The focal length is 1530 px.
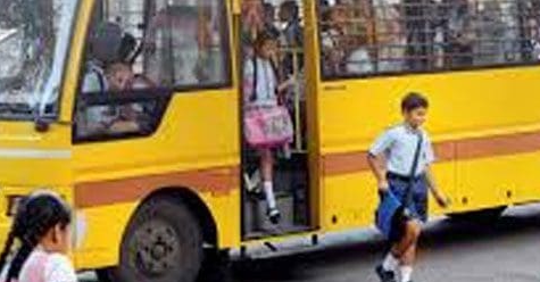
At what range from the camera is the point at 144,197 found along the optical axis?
10358 millimetres

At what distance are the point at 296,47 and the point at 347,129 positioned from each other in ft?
2.41

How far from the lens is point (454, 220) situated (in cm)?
1498

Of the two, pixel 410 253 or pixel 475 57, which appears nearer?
pixel 410 253

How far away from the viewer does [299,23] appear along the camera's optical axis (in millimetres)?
11558

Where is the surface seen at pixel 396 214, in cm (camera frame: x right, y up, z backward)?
(87, -51, -1058)

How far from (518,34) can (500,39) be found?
0.24 metres

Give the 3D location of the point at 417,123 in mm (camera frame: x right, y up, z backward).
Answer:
(1025, 122, -10583)

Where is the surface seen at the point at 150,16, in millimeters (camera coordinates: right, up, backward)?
(-822, 857, -10489)

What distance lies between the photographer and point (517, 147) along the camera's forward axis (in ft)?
42.5

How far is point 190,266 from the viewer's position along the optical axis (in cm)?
1075

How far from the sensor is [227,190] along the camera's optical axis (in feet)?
35.7

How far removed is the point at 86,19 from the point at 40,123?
757mm

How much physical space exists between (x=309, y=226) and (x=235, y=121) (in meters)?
1.11

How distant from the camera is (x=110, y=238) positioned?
10124 mm

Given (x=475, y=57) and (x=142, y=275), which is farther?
(x=475, y=57)

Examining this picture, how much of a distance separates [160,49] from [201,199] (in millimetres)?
1094

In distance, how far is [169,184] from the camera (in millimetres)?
10499

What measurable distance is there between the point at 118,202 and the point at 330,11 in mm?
2564

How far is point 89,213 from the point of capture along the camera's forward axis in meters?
9.96

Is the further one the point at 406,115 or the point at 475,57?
the point at 475,57
